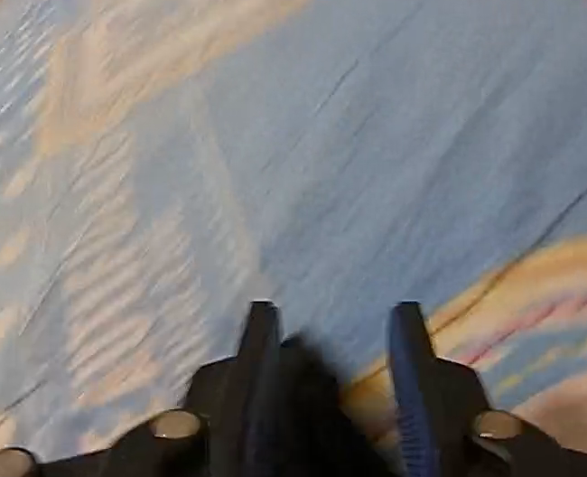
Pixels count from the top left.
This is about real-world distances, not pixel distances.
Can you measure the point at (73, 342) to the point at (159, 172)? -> ~104mm
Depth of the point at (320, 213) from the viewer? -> ~223mm
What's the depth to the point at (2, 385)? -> ~246mm
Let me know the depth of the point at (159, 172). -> ~293mm
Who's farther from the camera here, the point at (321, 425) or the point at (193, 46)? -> The point at (193, 46)
